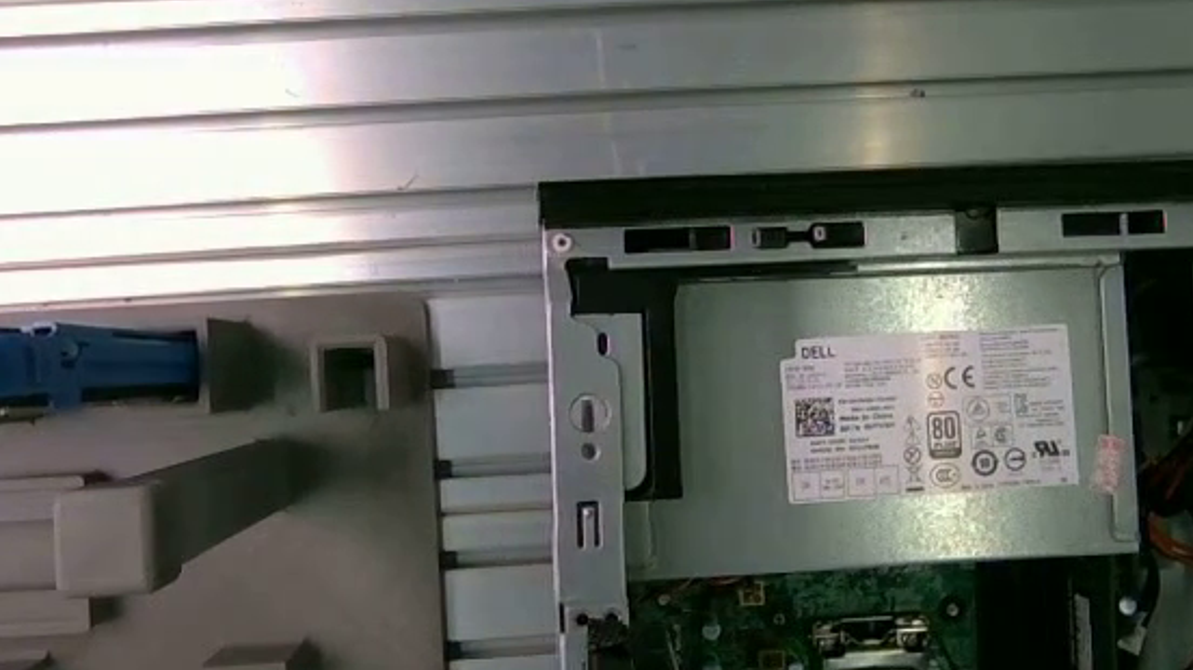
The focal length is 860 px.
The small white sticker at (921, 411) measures 1.7 inches across.
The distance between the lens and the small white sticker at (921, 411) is 8.7 inches.
